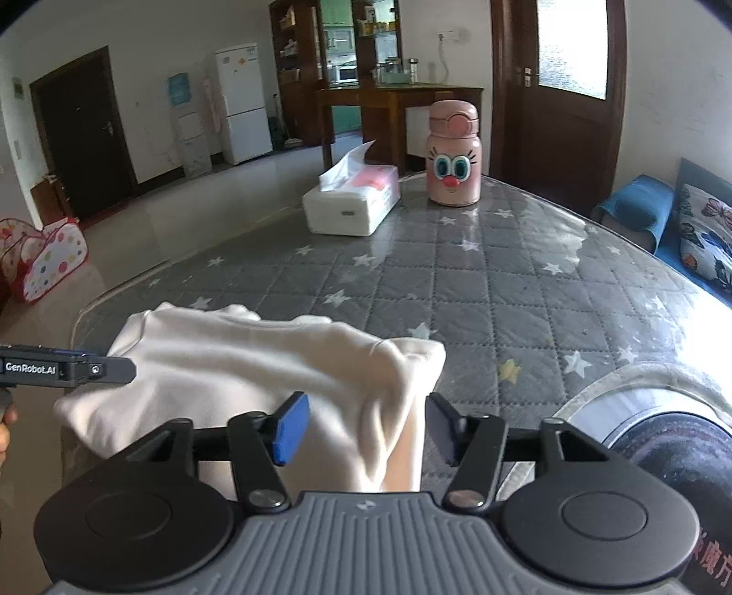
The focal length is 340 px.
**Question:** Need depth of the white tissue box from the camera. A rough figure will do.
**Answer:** It's roughly 377 millimeters from the lens.

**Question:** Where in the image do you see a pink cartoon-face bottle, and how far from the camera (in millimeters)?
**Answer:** x=453, y=155, 413 millimeters

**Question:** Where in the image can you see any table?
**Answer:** x=526, y=283

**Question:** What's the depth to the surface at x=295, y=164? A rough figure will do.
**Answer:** Its depth is about 3152 millimeters.

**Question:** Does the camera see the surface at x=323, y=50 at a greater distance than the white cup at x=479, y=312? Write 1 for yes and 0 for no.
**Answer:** I don't see any white cup in this image.

